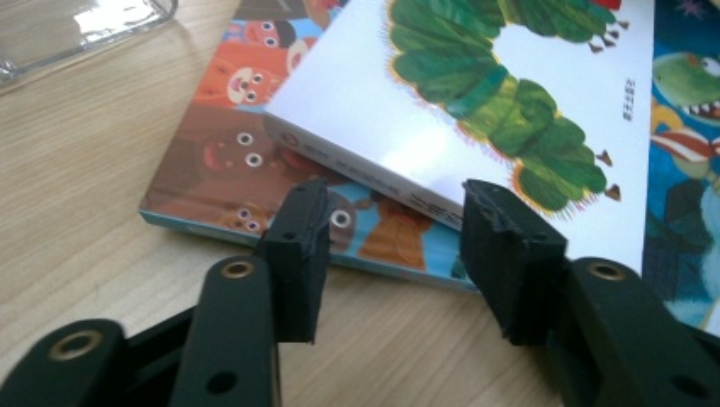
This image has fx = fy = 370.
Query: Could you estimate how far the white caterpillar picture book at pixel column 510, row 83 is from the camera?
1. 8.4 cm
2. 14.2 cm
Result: 2
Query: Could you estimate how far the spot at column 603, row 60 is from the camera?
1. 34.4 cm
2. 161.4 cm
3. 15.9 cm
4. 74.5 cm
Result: 3
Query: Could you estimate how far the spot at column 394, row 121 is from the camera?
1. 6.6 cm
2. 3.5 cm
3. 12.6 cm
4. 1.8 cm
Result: 3
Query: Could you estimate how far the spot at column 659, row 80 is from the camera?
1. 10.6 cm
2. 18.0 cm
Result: 2
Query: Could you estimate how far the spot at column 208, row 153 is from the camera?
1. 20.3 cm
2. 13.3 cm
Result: 2
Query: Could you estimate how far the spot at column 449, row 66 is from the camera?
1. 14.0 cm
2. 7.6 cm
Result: 1
